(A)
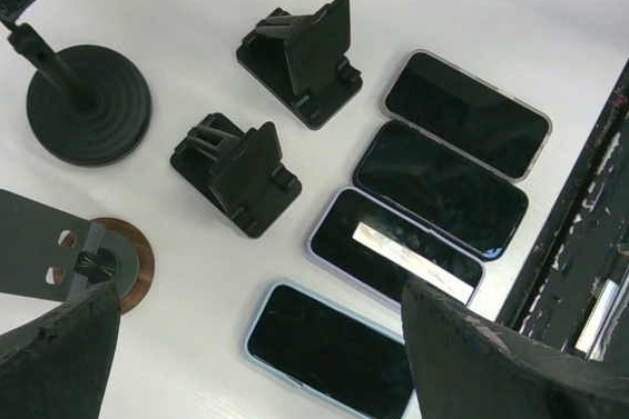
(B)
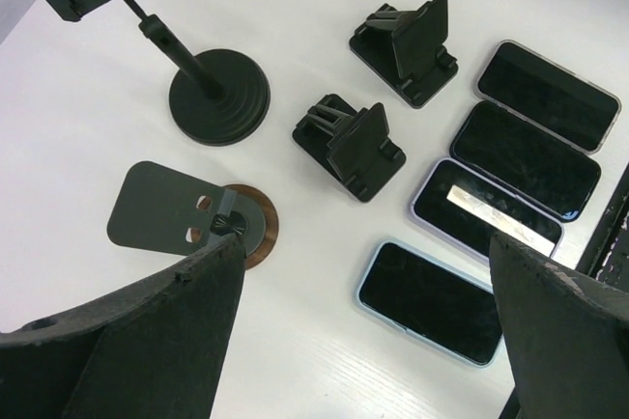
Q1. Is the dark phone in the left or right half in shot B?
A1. right

